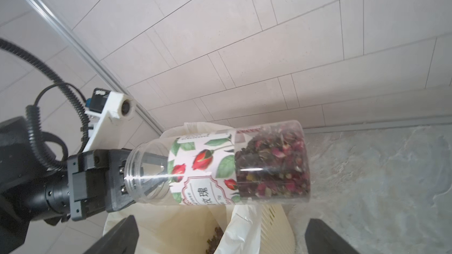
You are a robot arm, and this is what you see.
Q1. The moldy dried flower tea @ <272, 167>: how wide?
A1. For the moldy dried flower tea @ <272, 167>, the width is 2.0 in.

